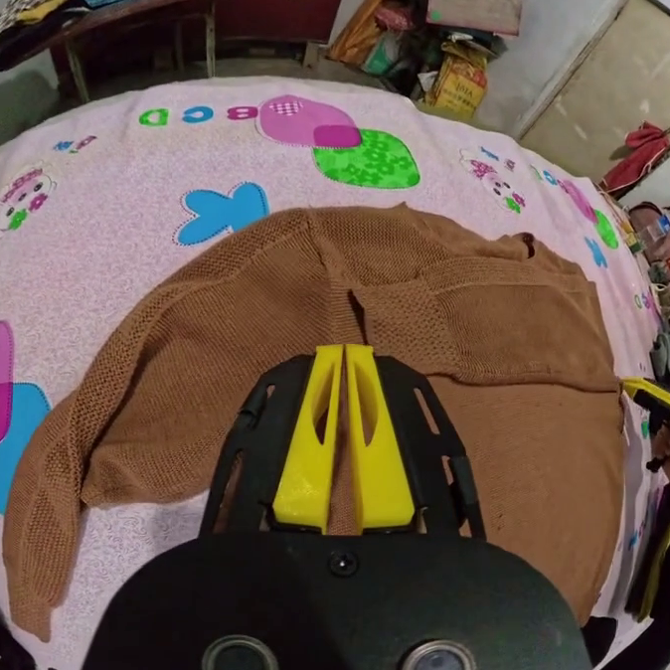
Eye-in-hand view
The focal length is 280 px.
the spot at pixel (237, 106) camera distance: 12.2 inches.
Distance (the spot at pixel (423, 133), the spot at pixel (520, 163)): 10.3 inches.
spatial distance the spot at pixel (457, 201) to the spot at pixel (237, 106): 13.2 inches.
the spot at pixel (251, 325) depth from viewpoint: 8.3 inches.
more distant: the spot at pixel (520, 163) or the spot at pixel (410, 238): The spot at pixel (520, 163).
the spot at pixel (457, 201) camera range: 13.3 inches.
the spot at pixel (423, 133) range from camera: 15.0 inches.
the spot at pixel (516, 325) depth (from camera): 10.9 inches.
